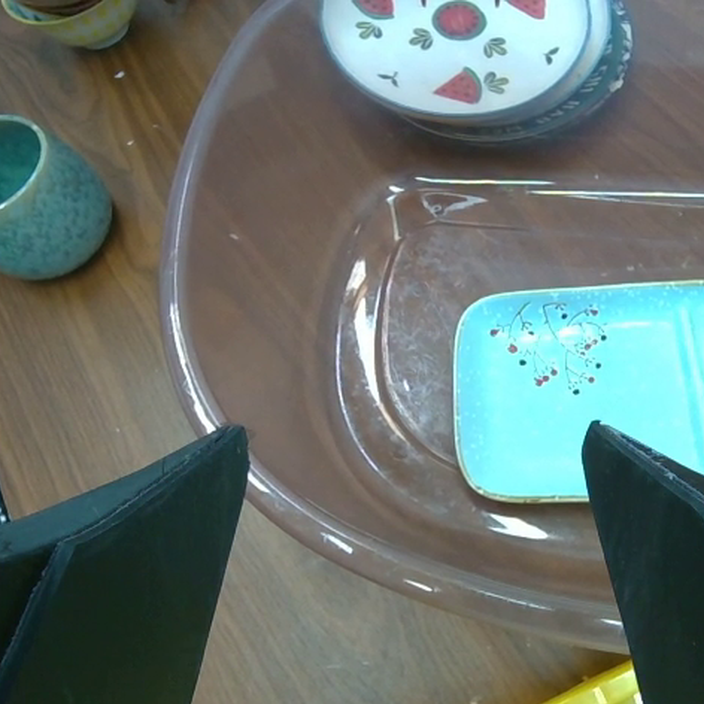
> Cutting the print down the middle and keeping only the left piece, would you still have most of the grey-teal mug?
Yes.
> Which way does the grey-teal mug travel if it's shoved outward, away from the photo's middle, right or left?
Left.
